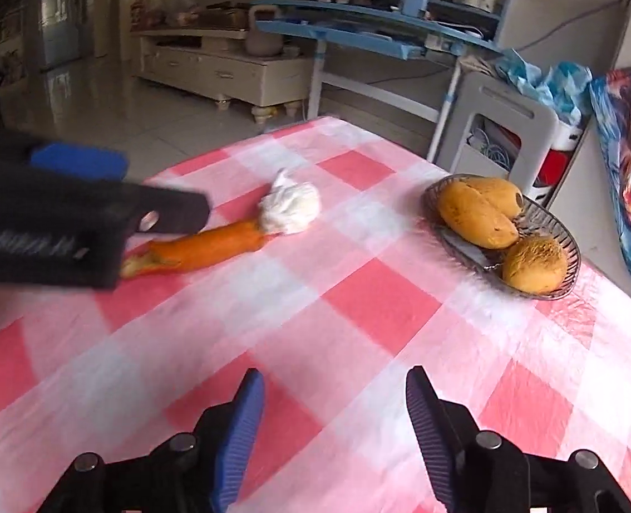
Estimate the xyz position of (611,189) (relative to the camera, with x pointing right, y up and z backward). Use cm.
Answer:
(82.2, 22.0, -68.2)

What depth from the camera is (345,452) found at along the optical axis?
11.9 centimetres

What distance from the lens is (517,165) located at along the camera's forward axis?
857 mm

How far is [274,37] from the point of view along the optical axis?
123.9 centimetres

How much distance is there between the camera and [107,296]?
0.16 meters

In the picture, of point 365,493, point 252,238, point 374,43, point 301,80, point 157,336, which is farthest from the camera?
point 301,80

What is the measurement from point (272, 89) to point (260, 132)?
0.20 m

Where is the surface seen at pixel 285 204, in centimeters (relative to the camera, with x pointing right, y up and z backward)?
(-1.9, 3.3, -21.3)

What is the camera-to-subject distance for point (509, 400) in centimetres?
14.1

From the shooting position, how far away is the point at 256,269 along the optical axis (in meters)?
0.19

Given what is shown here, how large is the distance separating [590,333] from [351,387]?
181 mm

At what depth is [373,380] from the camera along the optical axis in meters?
0.14

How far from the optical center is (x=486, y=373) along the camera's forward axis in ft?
0.50

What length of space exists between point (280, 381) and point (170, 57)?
2159 mm

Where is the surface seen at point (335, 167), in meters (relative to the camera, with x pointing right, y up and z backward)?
(0.016, 0.076, -0.288)

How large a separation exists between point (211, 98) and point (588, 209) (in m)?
1.69

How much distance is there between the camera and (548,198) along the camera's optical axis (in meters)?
0.91

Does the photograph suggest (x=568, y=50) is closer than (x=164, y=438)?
No

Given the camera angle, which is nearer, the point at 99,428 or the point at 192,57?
the point at 99,428

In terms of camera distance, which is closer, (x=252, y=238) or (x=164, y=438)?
(x=164, y=438)

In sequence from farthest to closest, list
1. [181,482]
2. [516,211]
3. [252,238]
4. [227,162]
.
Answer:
1. [227,162]
2. [516,211]
3. [252,238]
4. [181,482]

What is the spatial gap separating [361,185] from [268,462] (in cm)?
21.5

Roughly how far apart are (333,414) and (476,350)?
0.09 meters
